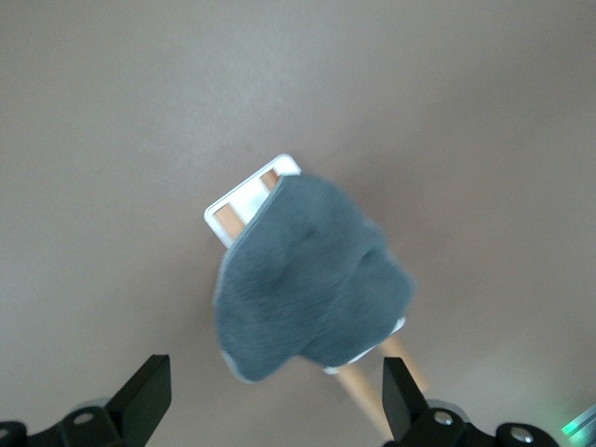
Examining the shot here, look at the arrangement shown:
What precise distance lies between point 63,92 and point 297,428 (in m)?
0.436

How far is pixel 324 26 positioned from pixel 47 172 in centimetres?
30.0

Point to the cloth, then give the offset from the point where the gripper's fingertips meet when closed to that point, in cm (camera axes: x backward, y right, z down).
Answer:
(307, 280), offset (-10.2, 1.5, -2.3)

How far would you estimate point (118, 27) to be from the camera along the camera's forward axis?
0.325 m

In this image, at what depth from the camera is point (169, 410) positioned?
403mm

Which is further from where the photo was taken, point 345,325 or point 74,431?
point 345,325

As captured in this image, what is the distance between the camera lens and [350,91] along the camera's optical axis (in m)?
0.367

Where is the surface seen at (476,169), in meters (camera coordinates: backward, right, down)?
(-0.404, 0.198, -0.066)

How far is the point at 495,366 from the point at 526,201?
21.3cm

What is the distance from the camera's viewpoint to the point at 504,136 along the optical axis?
1.320ft

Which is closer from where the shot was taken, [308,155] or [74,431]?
[74,431]

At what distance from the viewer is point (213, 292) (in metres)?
0.384

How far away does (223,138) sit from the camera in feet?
1.171

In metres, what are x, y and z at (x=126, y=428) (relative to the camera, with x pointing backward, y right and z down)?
(-0.114, -0.056, 0.064)

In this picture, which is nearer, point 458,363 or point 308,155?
point 308,155

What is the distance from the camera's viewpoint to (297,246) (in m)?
0.265

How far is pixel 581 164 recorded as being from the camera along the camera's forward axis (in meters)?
0.424

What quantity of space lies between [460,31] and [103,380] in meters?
0.528
